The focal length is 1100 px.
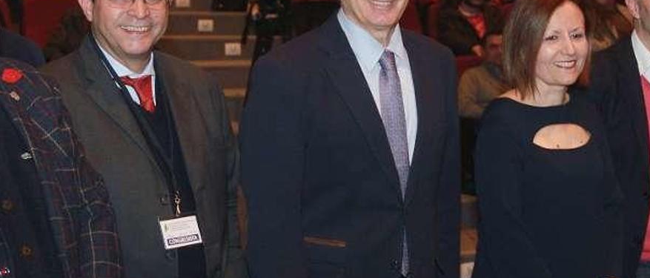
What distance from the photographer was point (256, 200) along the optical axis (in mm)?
2449

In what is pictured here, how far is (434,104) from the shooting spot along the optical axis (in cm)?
259

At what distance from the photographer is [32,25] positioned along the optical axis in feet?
20.2

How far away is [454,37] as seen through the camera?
7.19 m

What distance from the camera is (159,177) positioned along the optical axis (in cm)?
249

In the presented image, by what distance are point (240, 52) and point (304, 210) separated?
5.28 meters

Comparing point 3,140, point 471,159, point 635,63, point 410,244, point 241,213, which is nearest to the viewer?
point 3,140

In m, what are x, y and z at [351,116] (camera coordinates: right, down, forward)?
(0.06, -0.05, 2.46)

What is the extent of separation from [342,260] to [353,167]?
212mm

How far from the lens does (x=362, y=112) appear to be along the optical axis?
2.47 metres

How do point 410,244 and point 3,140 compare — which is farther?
point 410,244

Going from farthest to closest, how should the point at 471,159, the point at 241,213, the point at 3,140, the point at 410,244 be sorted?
the point at 471,159 > the point at 241,213 > the point at 410,244 > the point at 3,140

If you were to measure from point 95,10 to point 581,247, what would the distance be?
1312mm

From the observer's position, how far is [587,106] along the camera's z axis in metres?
2.85

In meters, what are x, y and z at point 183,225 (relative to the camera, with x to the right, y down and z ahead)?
(-0.32, 0.20, 2.49)

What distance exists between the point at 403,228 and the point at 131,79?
2.37ft

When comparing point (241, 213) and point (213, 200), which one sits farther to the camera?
point (241, 213)

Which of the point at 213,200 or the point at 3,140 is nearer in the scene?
the point at 3,140

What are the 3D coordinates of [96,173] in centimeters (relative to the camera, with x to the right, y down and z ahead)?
(-46, 7, 221)

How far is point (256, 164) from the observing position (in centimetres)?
244

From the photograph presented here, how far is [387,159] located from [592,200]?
1.93ft

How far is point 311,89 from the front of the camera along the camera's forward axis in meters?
2.46

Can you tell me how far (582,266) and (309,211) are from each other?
728 millimetres
